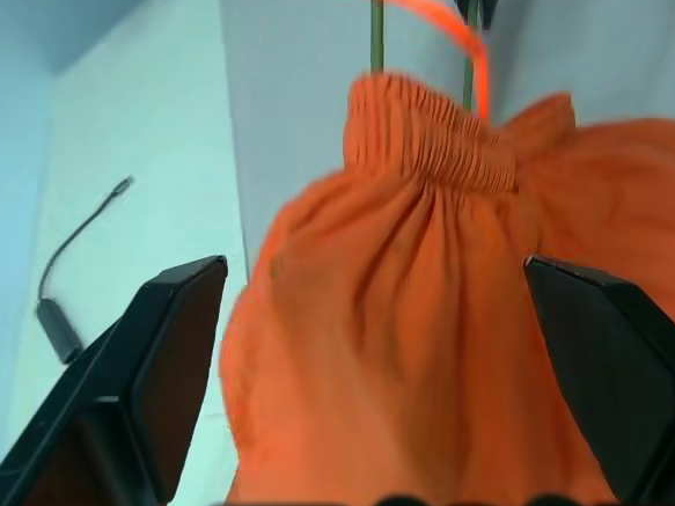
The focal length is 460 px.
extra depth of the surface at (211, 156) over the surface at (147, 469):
402 mm.
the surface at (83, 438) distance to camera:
60 mm.
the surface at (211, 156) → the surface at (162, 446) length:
432 mm.
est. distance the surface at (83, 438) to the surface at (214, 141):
448 mm.
